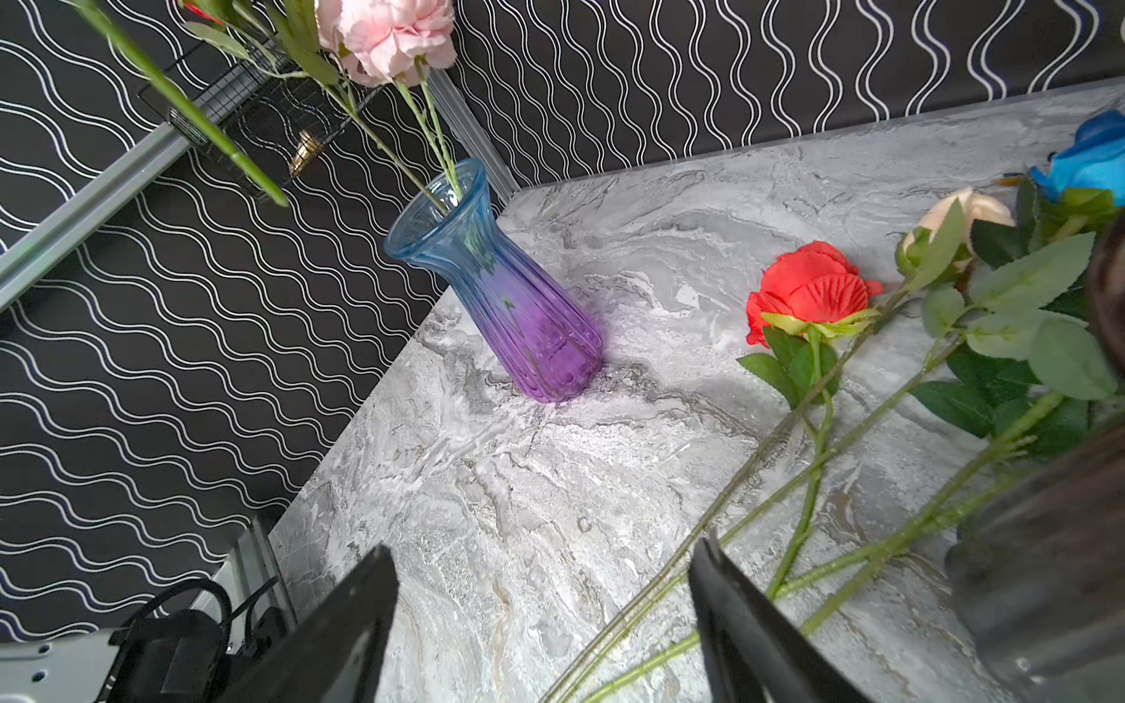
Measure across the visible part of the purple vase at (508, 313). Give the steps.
Real size: about 21.6 cm
Opposite edges: (428, 199), (567, 398)
Size in pixels = sqrt((567 - 428)^2 + (398 - 199)^2) = 243 px
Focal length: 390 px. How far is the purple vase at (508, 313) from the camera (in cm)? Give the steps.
Distance from the camera = focal length * real size / size in pixels = 390 * 21.6 / 243 = 34.7 cm
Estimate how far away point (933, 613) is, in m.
0.202
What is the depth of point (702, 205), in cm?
47.6
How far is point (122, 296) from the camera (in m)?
0.491
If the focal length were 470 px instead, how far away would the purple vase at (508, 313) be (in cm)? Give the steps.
Distance from the camera = focal length * real size / size in pixels = 470 * 21.6 / 243 = 41.8 cm
